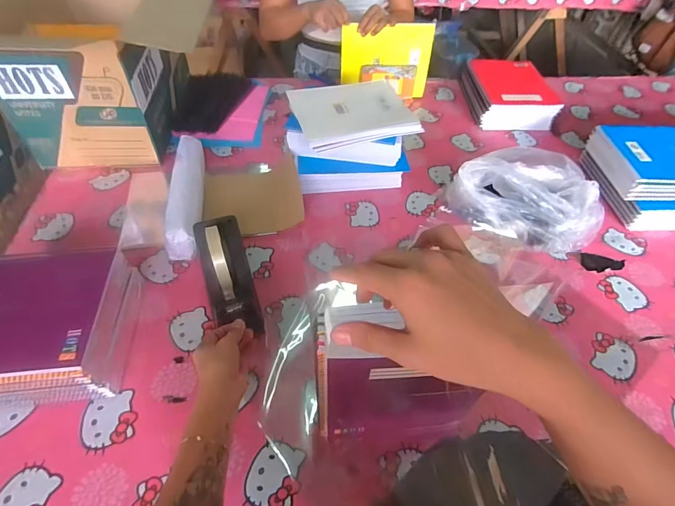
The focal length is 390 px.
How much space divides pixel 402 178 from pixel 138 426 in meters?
0.71

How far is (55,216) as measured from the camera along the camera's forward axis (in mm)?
847

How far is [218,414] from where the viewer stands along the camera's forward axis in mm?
467

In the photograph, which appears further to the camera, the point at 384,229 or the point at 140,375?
the point at 384,229

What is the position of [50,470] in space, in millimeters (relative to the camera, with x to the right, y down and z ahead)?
(-391, 297, 550)

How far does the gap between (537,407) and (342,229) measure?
634mm

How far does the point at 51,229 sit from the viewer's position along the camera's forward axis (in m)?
0.83

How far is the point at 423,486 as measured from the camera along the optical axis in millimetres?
544

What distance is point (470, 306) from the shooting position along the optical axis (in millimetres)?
239

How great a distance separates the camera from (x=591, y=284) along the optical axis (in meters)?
0.77

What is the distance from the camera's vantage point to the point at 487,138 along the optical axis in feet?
3.55

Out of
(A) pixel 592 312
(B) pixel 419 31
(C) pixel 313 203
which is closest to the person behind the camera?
(A) pixel 592 312

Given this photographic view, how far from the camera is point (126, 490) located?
21.07 inches

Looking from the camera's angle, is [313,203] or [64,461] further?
[313,203]

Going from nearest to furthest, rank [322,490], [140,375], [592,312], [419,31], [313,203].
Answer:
[322,490]
[140,375]
[592,312]
[313,203]
[419,31]

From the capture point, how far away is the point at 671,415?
0.61m

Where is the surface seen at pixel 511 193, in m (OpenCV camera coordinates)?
(0.356, -0.123, 0.784)

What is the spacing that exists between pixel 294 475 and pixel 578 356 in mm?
515

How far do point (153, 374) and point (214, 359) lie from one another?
7.81 inches

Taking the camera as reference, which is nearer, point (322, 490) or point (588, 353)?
point (322, 490)

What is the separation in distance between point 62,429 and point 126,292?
0.21 m

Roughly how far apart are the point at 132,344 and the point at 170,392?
4.54 inches

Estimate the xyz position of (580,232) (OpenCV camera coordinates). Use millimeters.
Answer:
(497, -42, 781)
